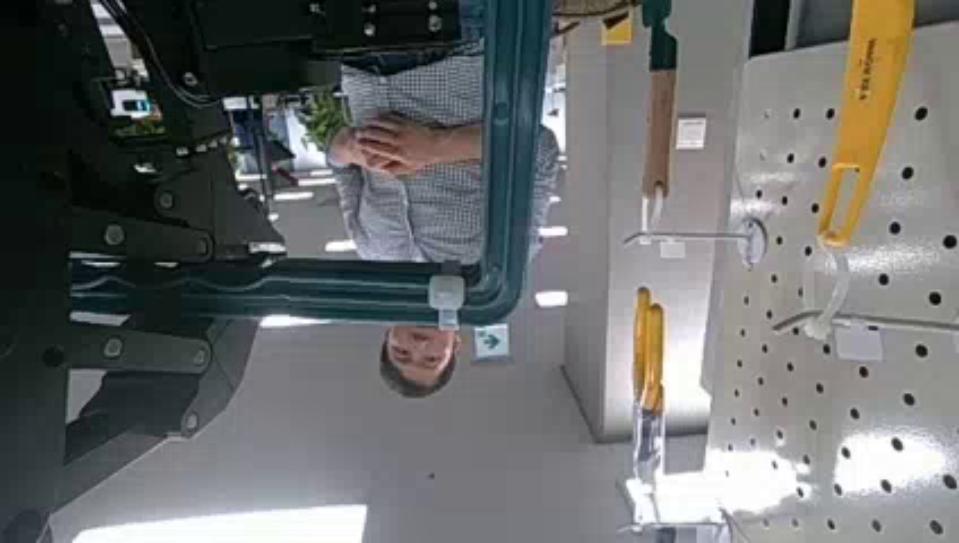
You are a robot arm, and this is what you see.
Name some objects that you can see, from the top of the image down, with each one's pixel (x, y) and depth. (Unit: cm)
yellow plastic handle tool: [880, 30], 16.9 cm
metal pegboard hook: [752, 240], 37.7 cm
metal pegboard hook: [804, 317], 20.5 cm
yellow plastic handle tool: [650, 320], 37.6 cm
white pegboard: [813, 444], 33.4 cm

